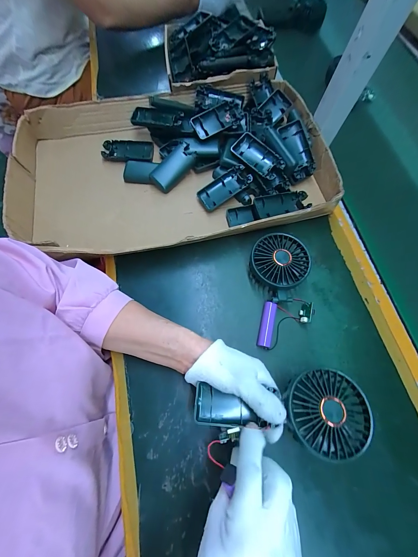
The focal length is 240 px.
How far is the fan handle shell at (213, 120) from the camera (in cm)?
45.1
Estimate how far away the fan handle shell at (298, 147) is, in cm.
44.0
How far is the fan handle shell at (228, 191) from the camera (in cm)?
43.1
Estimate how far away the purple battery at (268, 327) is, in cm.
35.4
